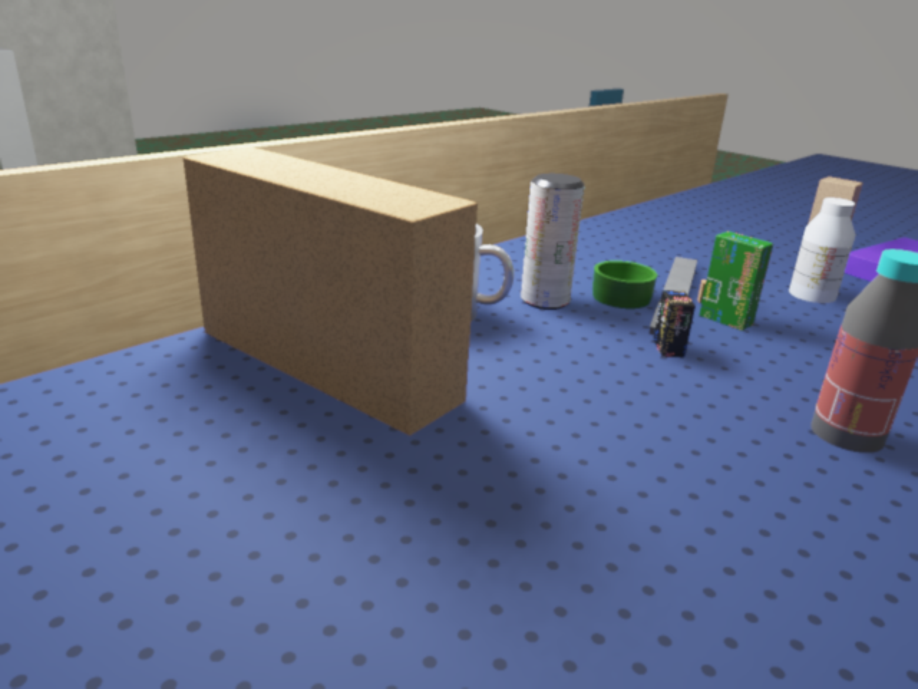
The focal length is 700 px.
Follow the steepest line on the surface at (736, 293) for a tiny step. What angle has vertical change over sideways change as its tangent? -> around 90 degrees
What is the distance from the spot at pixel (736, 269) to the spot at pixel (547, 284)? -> around 7.4 inches
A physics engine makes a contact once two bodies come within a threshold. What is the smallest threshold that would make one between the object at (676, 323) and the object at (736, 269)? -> around 3.0 inches
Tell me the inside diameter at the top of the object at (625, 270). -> around 2.4 inches
